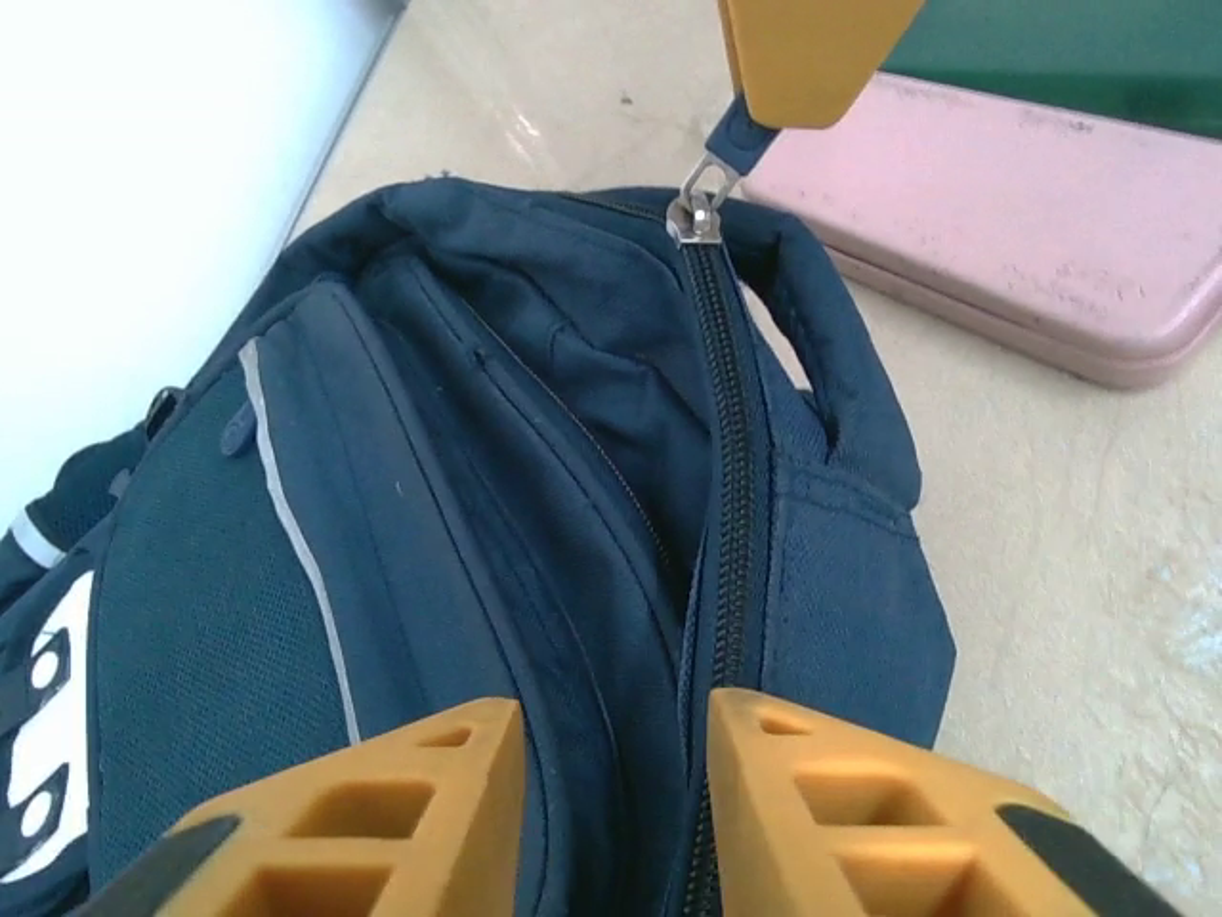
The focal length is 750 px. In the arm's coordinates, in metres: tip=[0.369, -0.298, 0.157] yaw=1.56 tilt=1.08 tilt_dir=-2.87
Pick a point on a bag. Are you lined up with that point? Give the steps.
Bag: at (499, 449)
Spot straight below the gripper: (852, 825)
Gap right in the picture: about -0.041 m
Gap up in the picture: about 0.067 m
Picture right, in the arm's axes = (cos(yaw), sin(yaw)) = (cos(1.56), sin(1.56)) = (0.011, 1.000)
Picture up, in the arm's axes = (-sin(yaw), cos(yaw)) = (-1.000, 0.011)
Move = gap right * picture right + gap up * picture up = -0.041 * (0.011, 1.000) + 0.067 * (-1.000, 0.011) = (-0.067, -0.040) m
Target = tip + move = (0.369, -0.298) + (-0.067, -0.040) = (0.302, -0.338) m
Length of the move = sqrt((-0.067)^2 + (-0.040)^2) = 0.078 m
Lined up (within 0.02 m)? 0.078 >= 0.02, so no
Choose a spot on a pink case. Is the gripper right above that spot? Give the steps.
Pink case: at (1058, 230)
Spot straight below the gripper: (852, 825)
Gap right in the picture: about 0.093 m
Gap up in the picture: about 0.155 m
Picture right, in the arm's axes = (cos(yaw), sin(yaw)) = (cos(1.56), sin(1.56)) = (0.011, 1.000)
Picture up, in the arm's axes = (-sin(yaw), cos(yaw)) = (-1.000, 0.011)
Move = gap right * picture right + gap up * picture up = 0.093 * (0.011, 1.000) + 0.155 * (-1.000, 0.011) = (-0.154, 0.095) m
Target = tip + move = (0.369, -0.298) + (-0.154, 0.095) = (0.215, -0.203) m
Length of the move = sqrt((-0.154)^2 + 0.095^2) = 0.181 m
Lined up (within 0.02 m)? 0.181 >= 0.02, so no
